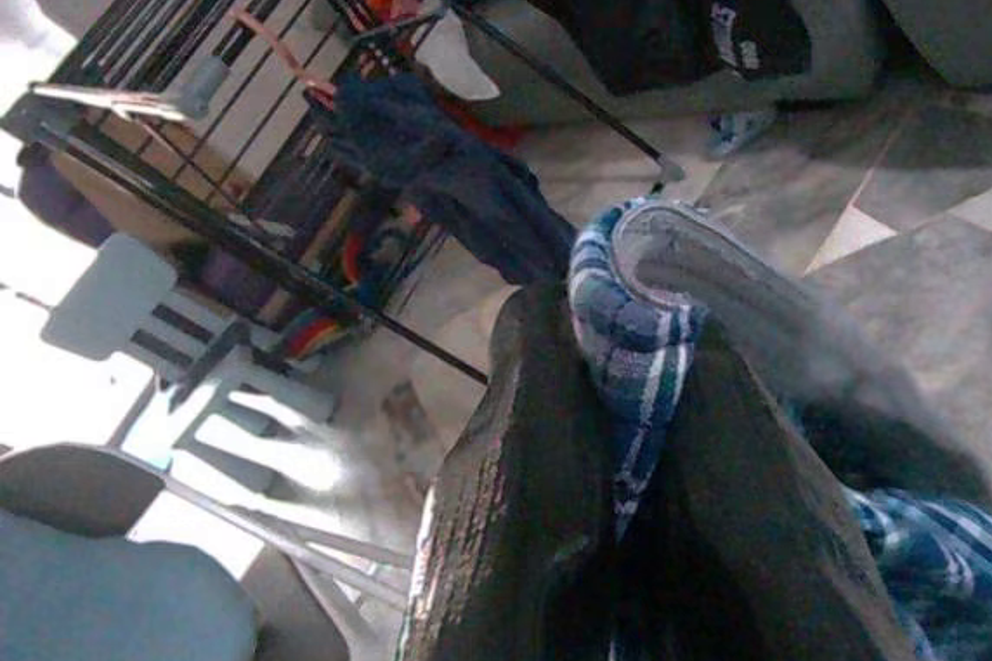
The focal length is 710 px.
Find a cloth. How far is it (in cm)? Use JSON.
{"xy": [391, 129], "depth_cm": 60.1}
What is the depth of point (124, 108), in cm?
66.3
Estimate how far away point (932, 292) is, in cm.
92.2
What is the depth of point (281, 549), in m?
0.831
